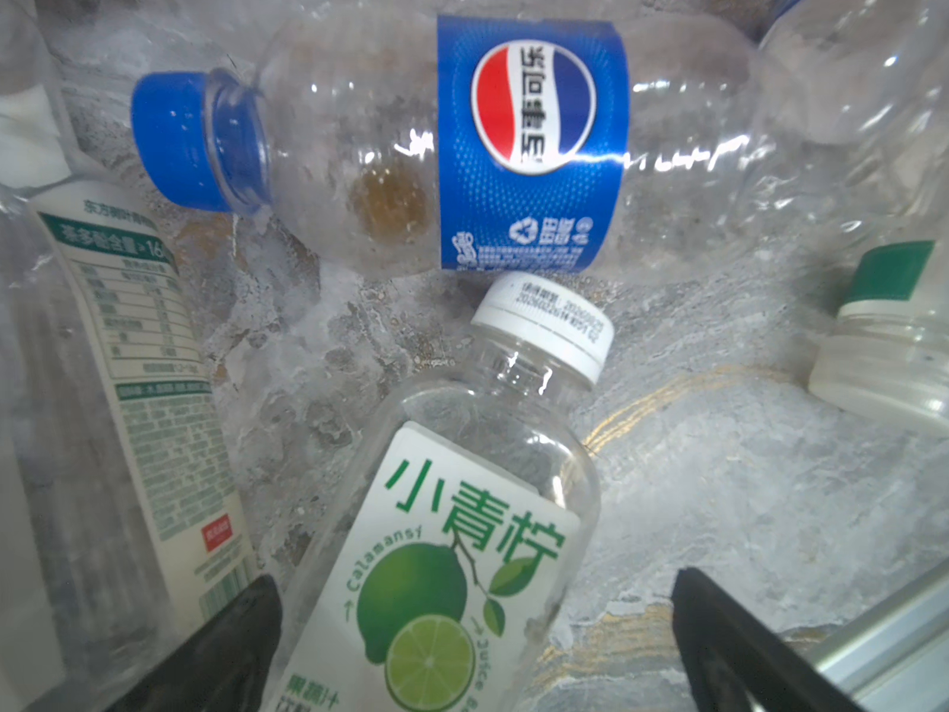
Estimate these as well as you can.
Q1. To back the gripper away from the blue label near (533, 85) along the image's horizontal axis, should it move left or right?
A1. left

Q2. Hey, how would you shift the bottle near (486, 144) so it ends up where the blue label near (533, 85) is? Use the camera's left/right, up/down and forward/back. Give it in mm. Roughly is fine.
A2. right by 10, then up by 11, then back by 1

